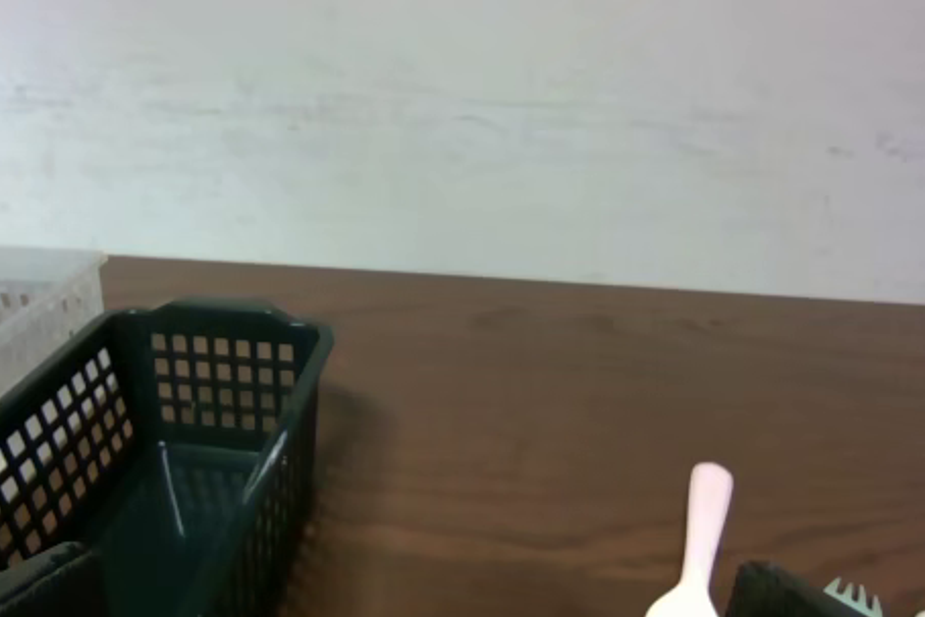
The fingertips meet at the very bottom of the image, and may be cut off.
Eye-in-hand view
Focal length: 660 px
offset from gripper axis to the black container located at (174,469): Left by 135 millimetres, down by 136 millimetres.
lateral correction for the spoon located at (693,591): Right.
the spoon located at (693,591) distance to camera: 305 millimetres.
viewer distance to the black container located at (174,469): 370 millimetres.
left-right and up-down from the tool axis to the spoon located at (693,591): Right by 130 millimetres, down by 152 millimetres.
